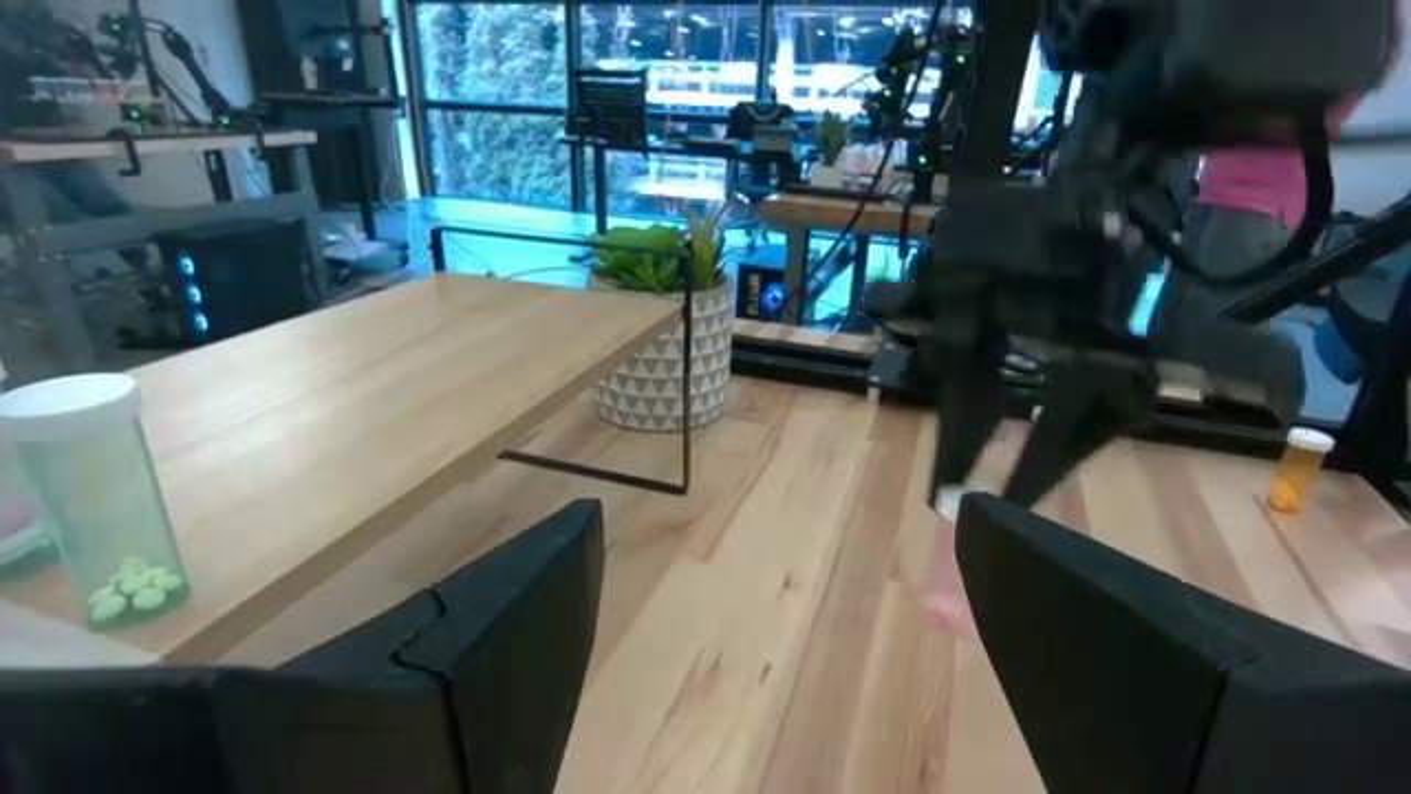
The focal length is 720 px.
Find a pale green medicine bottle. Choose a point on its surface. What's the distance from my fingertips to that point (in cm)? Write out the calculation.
Where the fingertips would meet: at (779, 528), depth ≈ 11.0 cm
Pale green medicine bottle: at (71, 417), depth ≈ 16.4 cm
Ahead = object depth - fingertip depth = 16.4 - 11.0 = 5.4 cm
Right of the fingertips ≈ -15.9 cm
Down from the fingertips ≈ -1.6 cm
Distance = √(ahead² + right² + down²) = √(5.4² + (-15.9)² + (-1.6)²) = 16.9 cm
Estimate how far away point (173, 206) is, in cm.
300.0
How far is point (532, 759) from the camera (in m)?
0.079
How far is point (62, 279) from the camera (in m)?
2.616
